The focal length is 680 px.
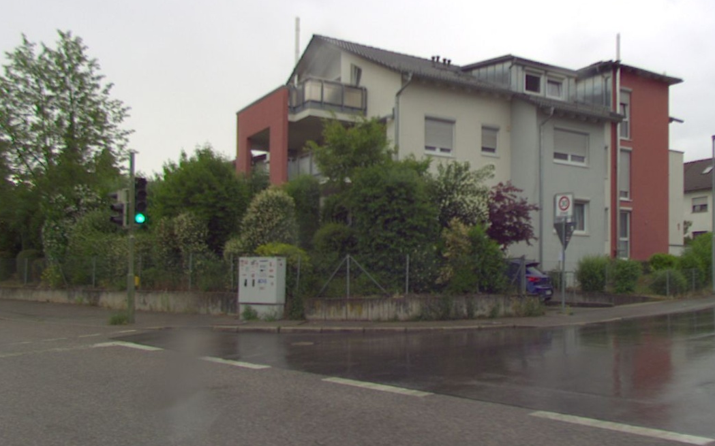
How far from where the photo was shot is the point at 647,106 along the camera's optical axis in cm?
3216

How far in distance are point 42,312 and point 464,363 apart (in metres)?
11.5

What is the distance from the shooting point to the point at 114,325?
15.7 meters

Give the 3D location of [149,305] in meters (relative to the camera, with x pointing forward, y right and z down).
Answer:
(19.32, -5.79, 2.26)

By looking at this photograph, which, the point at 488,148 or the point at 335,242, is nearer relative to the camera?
the point at 335,242

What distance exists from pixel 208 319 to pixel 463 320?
20.1 feet

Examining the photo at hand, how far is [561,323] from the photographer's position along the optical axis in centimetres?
1640

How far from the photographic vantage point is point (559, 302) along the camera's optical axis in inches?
827

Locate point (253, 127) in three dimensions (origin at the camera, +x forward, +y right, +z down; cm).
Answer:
(2985, -441, -399)

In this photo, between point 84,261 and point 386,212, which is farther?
point 84,261

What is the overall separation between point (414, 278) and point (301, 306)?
9.41 ft

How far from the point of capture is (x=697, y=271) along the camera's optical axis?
24956mm

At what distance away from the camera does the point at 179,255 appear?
19.6 metres

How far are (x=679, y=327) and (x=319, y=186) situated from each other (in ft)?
44.7

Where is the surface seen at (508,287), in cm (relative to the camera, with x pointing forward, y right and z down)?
(1750, 396, 162)

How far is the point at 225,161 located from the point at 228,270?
119 inches

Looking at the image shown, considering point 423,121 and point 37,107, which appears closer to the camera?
point 423,121

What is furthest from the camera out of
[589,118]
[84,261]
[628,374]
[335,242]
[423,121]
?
[628,374]

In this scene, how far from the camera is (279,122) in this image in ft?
89.5

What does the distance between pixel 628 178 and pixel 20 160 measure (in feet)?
85.5

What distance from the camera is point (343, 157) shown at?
1767cm

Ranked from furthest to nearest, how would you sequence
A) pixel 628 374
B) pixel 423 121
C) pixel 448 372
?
pixel 628 374 > pixel 423 121 > pixel 448 372

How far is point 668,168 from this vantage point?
32671mm
